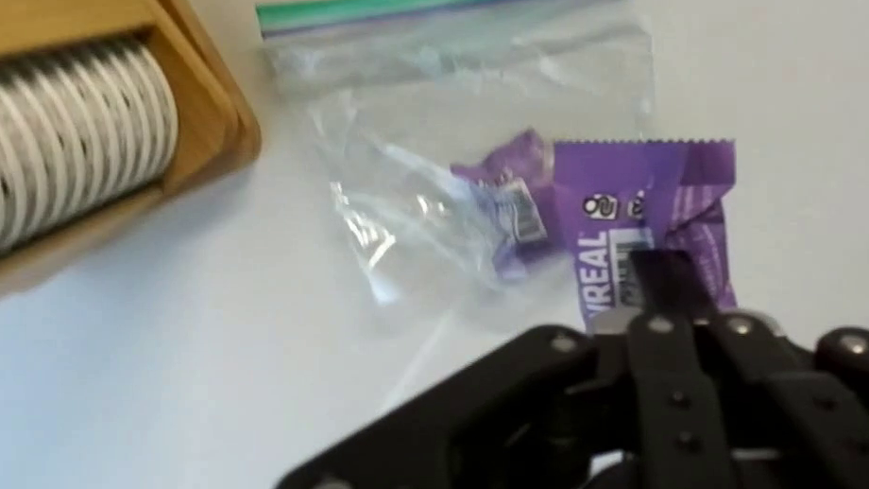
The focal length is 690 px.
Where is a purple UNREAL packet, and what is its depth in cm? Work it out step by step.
Pixel: (640, 190)
Edges: (560, 232), (726, 231)
Apparent size = sqrt((726 - 560)**2 + (232 - 231)**2) = 166 px
True size ~ 4.0 cm
Depth = focal length * true size / apparent size = 690 * 4.0 / 166 = 16.6 cm
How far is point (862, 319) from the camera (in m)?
0.321
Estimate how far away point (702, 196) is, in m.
0.166
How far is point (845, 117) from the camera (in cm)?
28.9
